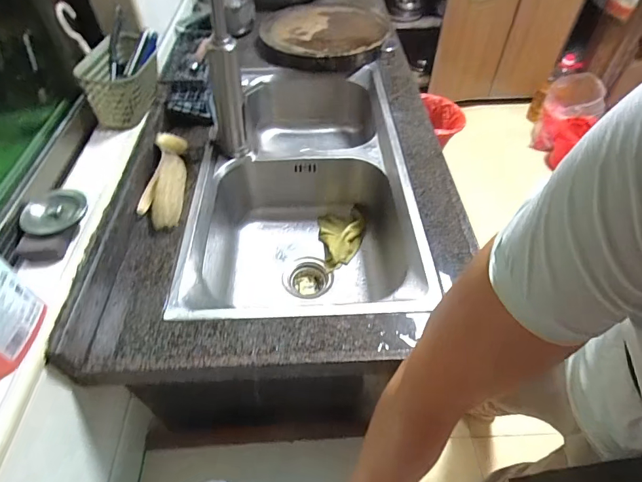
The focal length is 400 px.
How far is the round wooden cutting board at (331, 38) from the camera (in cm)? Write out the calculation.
Edge pixels: (258, 30), (388, 36)
Physical span ≈ 35.9 cm
Span in the image = √((388 - 258)² + (36 - 30)²) = 130 px
Distance = focal length × physical span / span in the image = 400 × 35.9 / 130 = 110.5 cm
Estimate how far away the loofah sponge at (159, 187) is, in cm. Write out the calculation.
Edge pixels: (179, 136), (154, 228)
Physical span ≈ 17.4 cm
Span in the image = √((179 - 154)² + (228 - 136)²) = 95 px
Distance = focal length × physical span / span in the image = 400 × 17.4 / 95 = 73.3 cm
